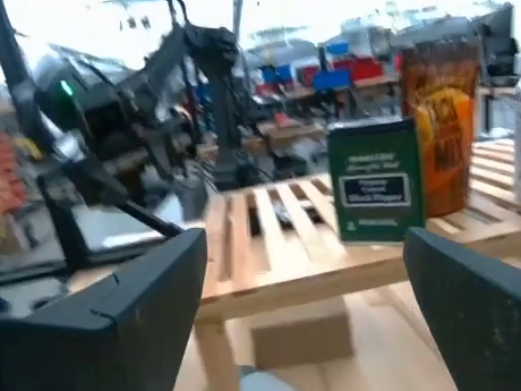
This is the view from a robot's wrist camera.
<question>Is the packet @ <440, 68> lost if only the left half of the frame is kept?</question>
<answer>Yes.</answer>
<question>Suppose a robot drags the packet @ <440, 68> a little to the left. Relative to the image, is that toward the centre or away from the centre?</question>
<answer>Toward the centre.</answer>
